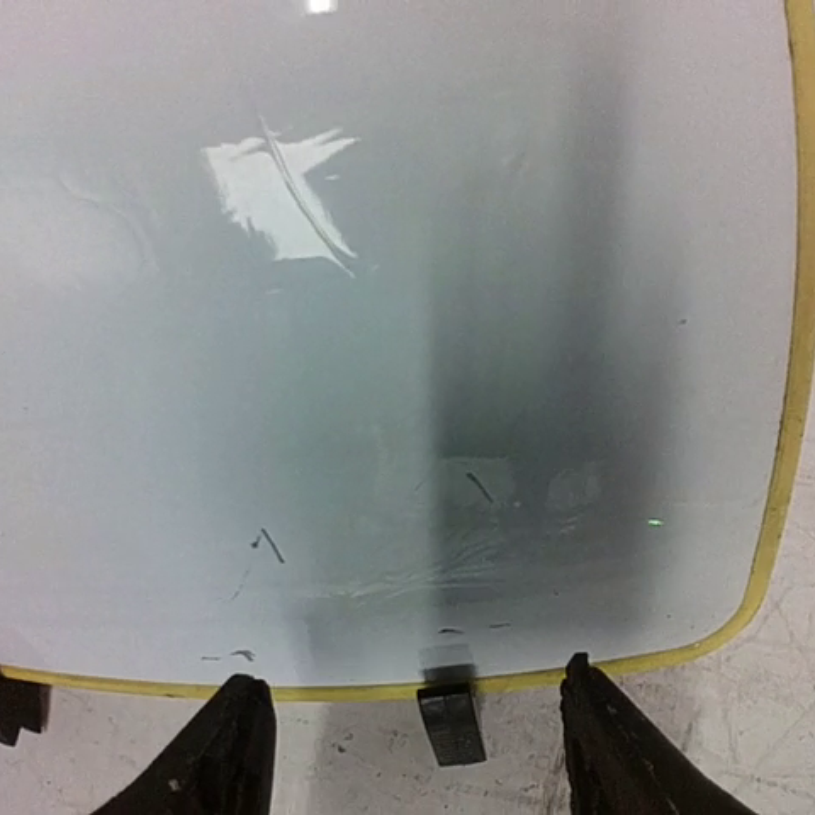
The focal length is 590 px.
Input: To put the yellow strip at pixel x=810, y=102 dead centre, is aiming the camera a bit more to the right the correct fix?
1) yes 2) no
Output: 1
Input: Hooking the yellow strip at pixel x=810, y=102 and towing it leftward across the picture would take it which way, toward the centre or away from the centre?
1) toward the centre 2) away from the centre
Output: 1
